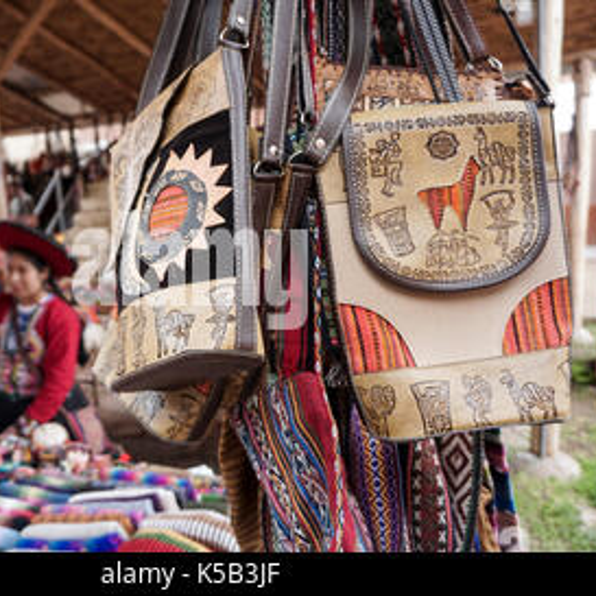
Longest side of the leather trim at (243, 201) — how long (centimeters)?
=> Around 32.3 centimeters.
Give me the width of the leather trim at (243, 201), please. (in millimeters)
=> Around 17 millimeters.
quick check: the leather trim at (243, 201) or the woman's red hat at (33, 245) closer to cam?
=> The leather trim.
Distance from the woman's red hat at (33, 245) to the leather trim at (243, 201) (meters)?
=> Around 1.986 meters.
